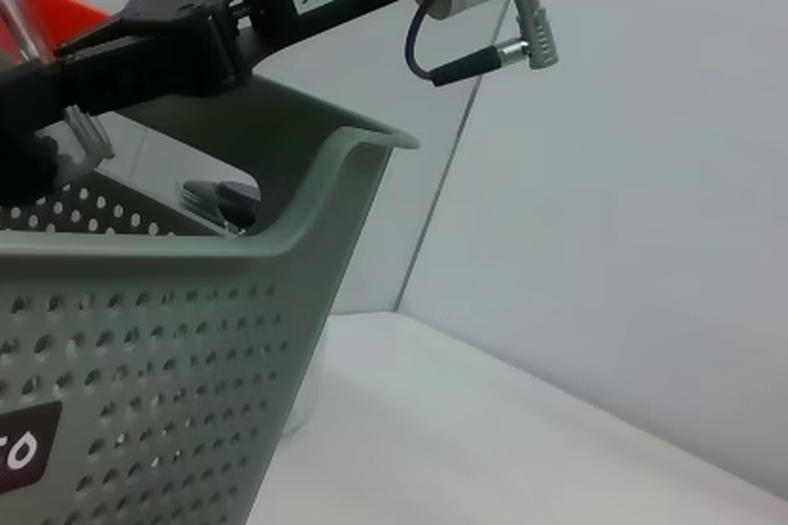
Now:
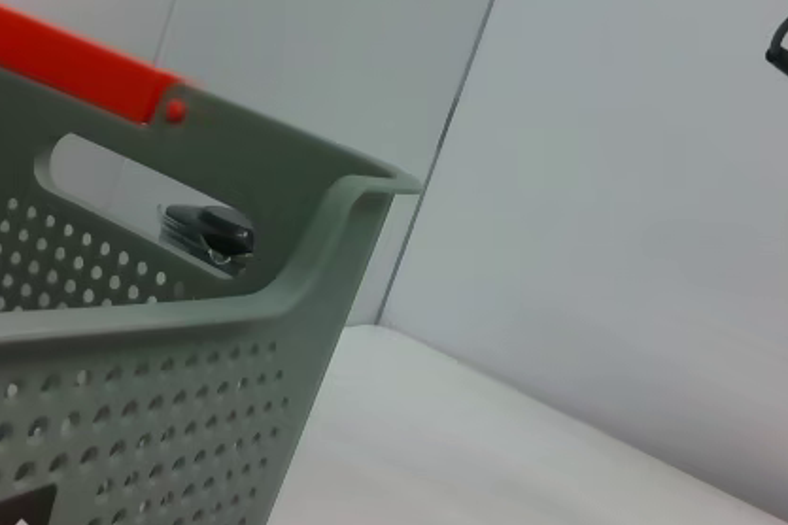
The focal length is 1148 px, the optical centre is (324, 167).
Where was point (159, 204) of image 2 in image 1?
[178, 180]
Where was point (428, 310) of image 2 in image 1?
[443, 295]
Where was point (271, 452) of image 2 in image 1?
[270, 395]
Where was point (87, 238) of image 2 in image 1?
[102, 201]
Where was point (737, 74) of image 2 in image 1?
[750, 61]
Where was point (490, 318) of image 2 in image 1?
[504, 303]
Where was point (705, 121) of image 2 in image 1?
[718, 108]
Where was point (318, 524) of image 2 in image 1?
[326, 488]
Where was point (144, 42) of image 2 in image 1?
hidden
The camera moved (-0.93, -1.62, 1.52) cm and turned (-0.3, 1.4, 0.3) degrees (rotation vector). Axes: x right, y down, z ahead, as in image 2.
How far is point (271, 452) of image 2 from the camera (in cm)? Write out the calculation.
Same point in image 1: (270, 395)
Lens distortion: small
Corrected for the turn = (270, 395) rotated by (0.3, -1.4, -0.3) degrees = (243, 389)
Parallax in y = 389 − 452 = -63 px
Pixels from centre = 389 − 167 = 222 px
Depth = (focal length × move down − pixels from centre × move ahead) / parallax = (1148 × (-1.62) − 222 × 1.52) / (-63) = (-1859.76 − 337.44) / (-63) = -2197.2 / (-63) = 34.9 cm
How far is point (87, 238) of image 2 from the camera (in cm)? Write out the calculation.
Same point in image 1: (102, 201)
Lens distortion: small
Corrected for the turn = (102, 201) rotated by (0.3, -1.4, -0.3) degrees = (73, 196)
Parallax in y = 196 − 238 = -42 px
Pixels from centre = 196 − 167 = 29 px
Depth = (focal length × move down − pixels from centre × move ahead) / parallax = (1148 × (-1.62) − 29 × 1.52) / (-42) = (-1859.76 − 44.08) / (-42) = -1903.84 / (-42) = 45.3 cm
